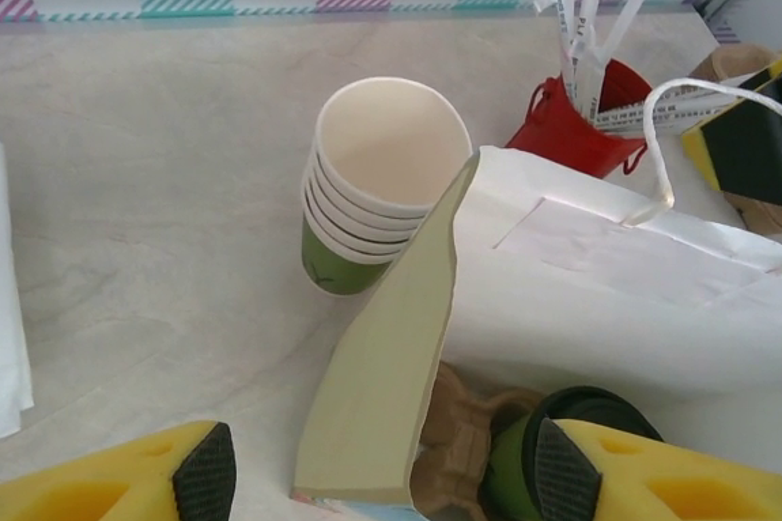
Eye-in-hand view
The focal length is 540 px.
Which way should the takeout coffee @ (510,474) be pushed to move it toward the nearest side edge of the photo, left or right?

right

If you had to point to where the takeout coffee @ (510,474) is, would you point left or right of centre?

right

